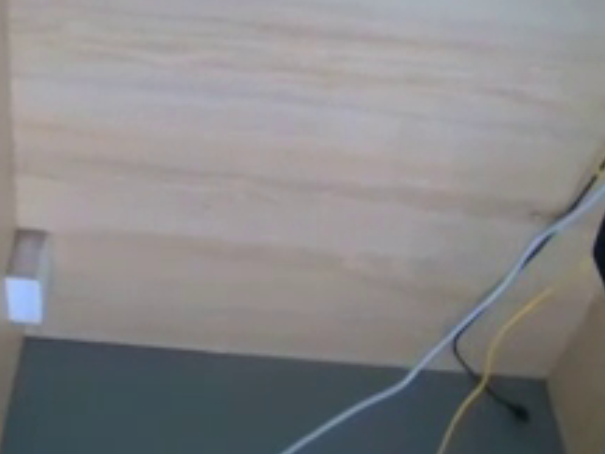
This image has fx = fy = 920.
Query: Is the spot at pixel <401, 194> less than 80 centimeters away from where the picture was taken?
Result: no
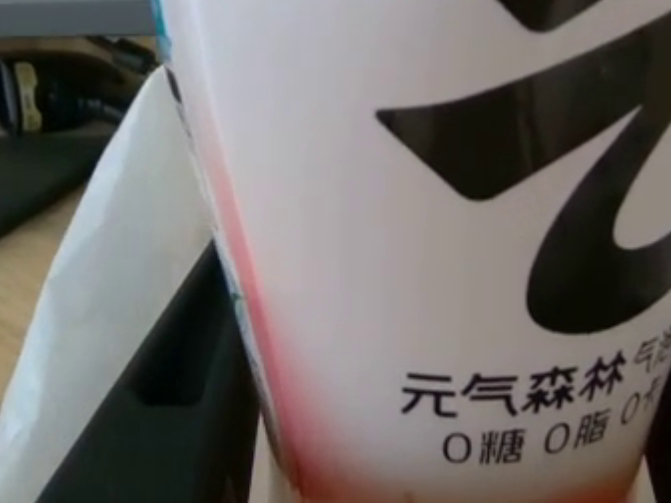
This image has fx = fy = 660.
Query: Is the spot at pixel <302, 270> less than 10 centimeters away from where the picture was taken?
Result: yes
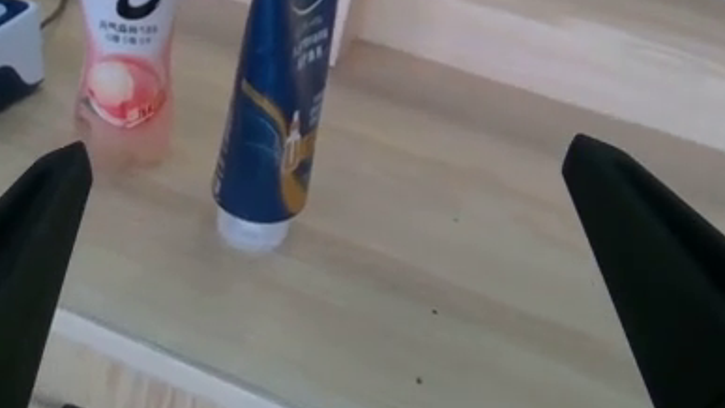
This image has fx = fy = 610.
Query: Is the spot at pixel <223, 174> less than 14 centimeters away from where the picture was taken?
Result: no
